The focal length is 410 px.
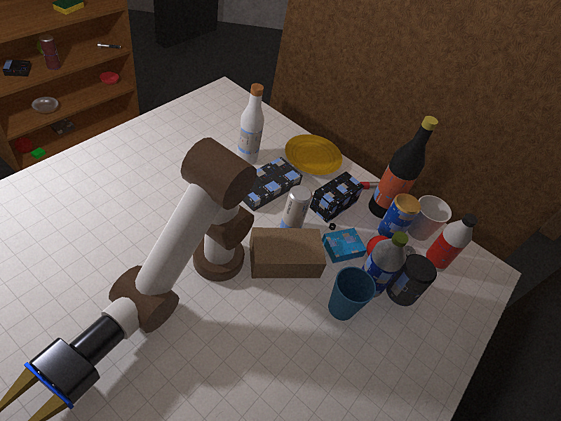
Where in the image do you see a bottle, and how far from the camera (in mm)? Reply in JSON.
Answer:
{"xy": [451, 242], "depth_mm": 923}

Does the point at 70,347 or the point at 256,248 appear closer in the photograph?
the point at 70,347

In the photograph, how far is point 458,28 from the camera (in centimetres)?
112.6

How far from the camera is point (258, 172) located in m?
1.067

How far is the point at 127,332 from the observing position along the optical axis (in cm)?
70.1

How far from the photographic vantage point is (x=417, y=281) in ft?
2.772

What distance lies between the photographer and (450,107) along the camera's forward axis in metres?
1.257

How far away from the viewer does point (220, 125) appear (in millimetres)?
1216

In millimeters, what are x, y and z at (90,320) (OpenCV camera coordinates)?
(-367, 212, 786)

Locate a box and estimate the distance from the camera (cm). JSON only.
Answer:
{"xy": [336, 196], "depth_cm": 101.6}

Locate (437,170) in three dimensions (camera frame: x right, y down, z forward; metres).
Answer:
(0.541, -0.138, 1.400)

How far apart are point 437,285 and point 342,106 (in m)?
0.794

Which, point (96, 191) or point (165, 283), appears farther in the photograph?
point (96, 191)

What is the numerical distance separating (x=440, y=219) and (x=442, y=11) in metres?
0.583

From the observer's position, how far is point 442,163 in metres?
1.377

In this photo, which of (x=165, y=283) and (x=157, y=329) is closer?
(x=165, y=283)

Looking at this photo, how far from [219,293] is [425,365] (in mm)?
453

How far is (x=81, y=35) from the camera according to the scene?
191.5 cm

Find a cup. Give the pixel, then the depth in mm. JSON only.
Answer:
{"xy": [352, 289], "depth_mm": 885}

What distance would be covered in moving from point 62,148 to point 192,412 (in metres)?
1.696
